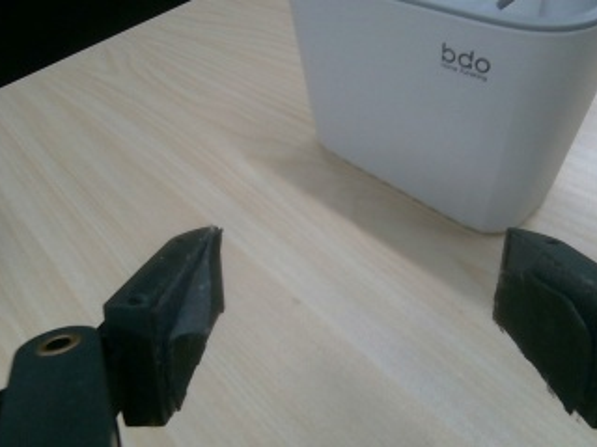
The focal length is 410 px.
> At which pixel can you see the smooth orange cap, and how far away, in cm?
There isn't a smooth orange cap in this view.
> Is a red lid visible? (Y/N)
N
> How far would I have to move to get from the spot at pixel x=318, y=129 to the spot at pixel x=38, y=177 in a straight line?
approximately 21.0 cm
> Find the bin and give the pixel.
x=459, y=103
